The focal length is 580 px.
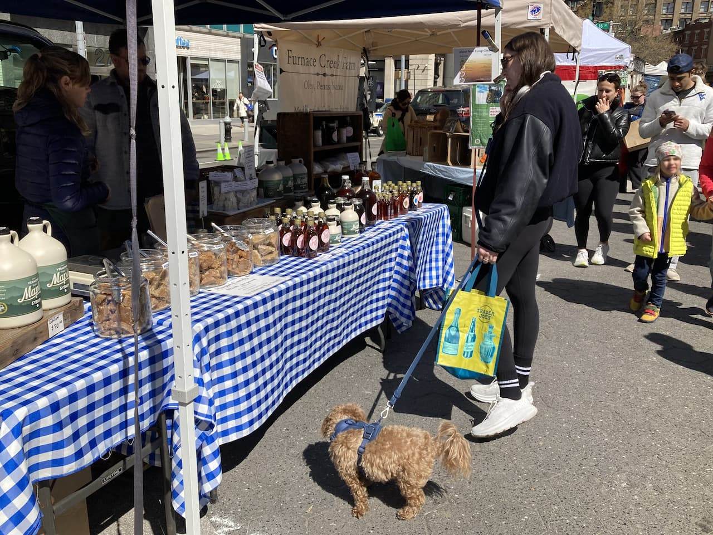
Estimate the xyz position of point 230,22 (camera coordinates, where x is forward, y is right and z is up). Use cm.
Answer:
(525, -115, 223)

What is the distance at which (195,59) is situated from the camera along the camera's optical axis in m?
23.3

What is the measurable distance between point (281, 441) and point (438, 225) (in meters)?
2.27

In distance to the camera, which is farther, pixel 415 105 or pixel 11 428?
pixel 415 105

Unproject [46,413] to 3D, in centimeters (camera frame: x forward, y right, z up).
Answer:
(166, -89, -42)

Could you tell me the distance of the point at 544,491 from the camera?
2572 mm

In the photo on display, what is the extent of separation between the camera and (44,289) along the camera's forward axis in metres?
1.99

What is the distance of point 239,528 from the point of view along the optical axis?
234 cm

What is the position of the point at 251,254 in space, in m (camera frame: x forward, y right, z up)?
(2.85, -0.52, 0.06)

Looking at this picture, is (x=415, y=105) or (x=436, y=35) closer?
(x=436, y=35)

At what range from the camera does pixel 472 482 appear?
2637 mm

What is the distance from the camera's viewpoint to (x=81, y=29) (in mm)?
11820

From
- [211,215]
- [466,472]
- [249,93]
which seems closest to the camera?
[466,472]

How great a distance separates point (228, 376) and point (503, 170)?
1.50 m

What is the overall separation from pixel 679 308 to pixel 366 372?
305 cm

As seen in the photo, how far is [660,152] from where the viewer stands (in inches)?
174

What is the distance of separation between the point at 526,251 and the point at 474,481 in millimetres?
1099

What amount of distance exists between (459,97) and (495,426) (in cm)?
1256

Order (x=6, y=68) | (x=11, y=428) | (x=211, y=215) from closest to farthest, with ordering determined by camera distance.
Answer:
(x=11, y=428), (x=211, y=215), (x=6, y=68)

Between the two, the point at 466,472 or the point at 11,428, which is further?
the point at 466,472

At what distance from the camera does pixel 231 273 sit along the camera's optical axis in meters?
2.79

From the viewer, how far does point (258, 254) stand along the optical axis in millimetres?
2951

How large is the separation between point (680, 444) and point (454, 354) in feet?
4.34
